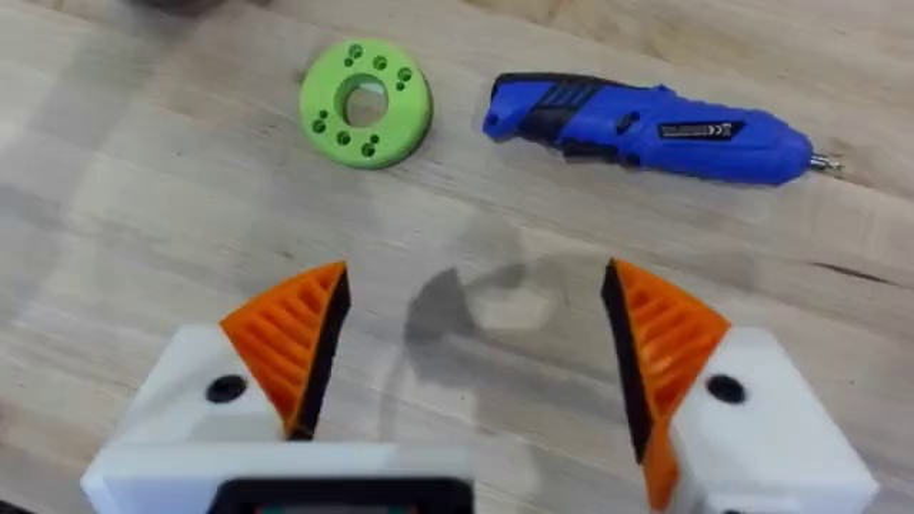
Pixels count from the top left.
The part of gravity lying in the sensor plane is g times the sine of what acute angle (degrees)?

about 5°

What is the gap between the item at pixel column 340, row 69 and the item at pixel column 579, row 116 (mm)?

about 38 mm

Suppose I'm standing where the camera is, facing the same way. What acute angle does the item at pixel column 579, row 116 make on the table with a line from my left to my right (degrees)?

about 12°

